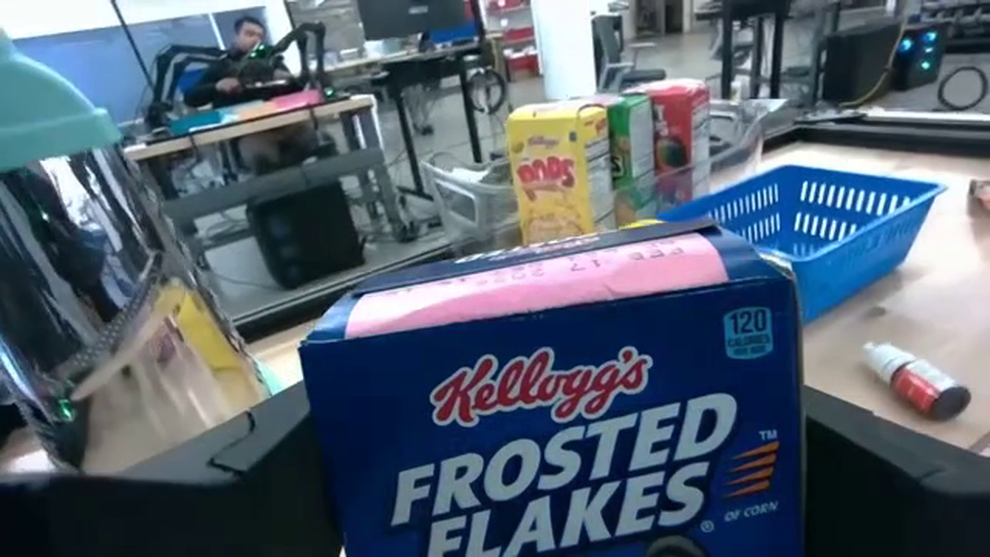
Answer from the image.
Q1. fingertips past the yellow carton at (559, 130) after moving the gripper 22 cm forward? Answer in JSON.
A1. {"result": false}

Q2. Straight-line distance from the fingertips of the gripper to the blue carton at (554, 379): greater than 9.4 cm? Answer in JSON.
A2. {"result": false}

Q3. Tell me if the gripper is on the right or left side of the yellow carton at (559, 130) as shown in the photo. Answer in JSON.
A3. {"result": "left"}

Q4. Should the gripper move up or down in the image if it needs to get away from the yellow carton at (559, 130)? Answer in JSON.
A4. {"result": "down"}

